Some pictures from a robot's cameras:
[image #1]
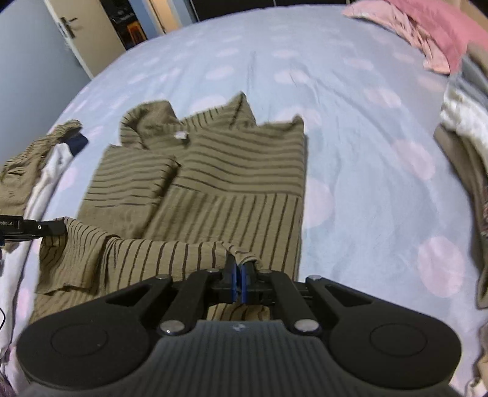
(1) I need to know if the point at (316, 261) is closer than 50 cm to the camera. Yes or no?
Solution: Yes.
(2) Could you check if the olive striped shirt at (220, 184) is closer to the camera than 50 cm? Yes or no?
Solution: Yes.
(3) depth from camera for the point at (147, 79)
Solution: 60.5 cm.
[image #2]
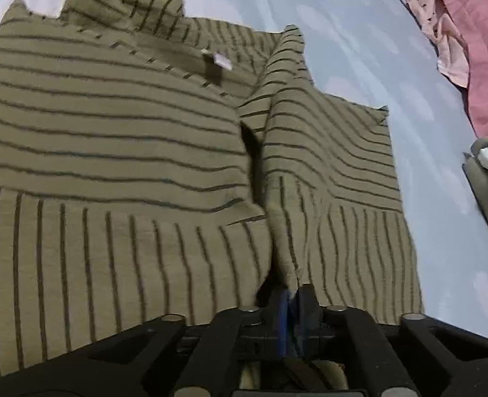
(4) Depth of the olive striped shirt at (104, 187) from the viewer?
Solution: 15.9 cm.
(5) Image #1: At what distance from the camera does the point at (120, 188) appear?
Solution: 29.7 cm.
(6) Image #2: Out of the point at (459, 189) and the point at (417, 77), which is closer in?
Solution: The point at (459, 189).
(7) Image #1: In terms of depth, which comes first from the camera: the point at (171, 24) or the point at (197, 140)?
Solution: The point at (197, 140).
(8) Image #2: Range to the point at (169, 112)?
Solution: 19.4 cm.
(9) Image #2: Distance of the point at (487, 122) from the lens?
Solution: 58.6 cm.
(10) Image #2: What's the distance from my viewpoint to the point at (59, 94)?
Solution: 16.7 cm.
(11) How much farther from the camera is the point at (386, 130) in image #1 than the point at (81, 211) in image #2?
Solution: 13.9 cm.
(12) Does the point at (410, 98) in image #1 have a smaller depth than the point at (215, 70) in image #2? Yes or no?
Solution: No.
